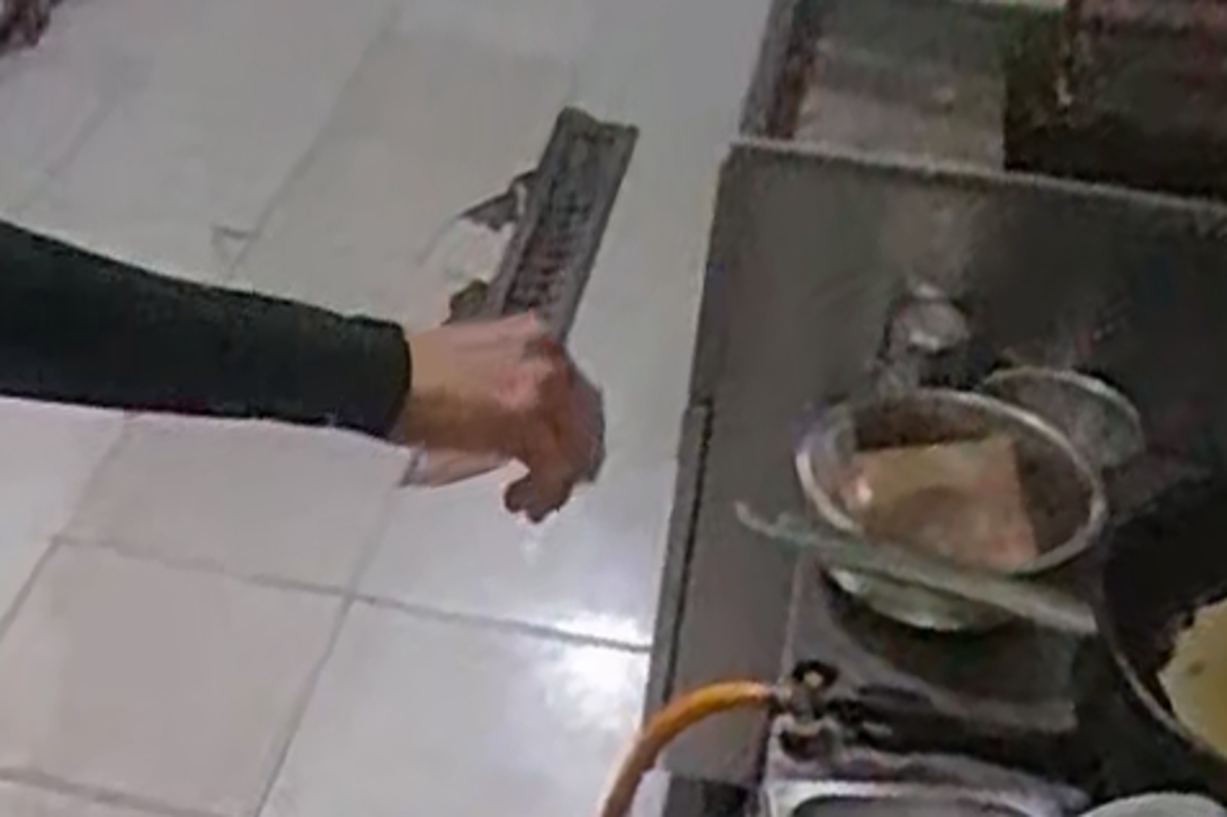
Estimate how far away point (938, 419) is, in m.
1.38
